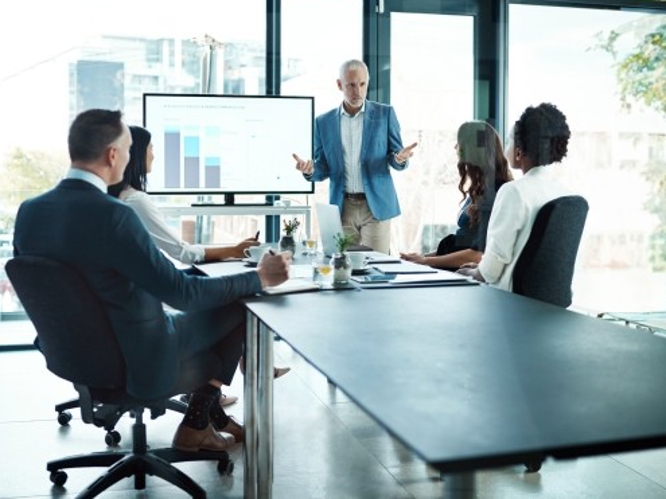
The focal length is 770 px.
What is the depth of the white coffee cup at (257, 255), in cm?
296.9
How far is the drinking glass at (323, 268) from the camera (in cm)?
261.6
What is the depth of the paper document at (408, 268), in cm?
292.2
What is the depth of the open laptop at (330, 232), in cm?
325.3
